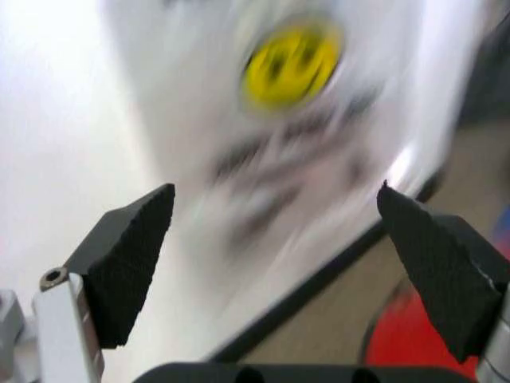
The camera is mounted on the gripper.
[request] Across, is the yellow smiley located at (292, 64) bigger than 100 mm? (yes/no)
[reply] No
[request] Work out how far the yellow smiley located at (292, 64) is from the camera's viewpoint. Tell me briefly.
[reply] About 265 mm from the camera.
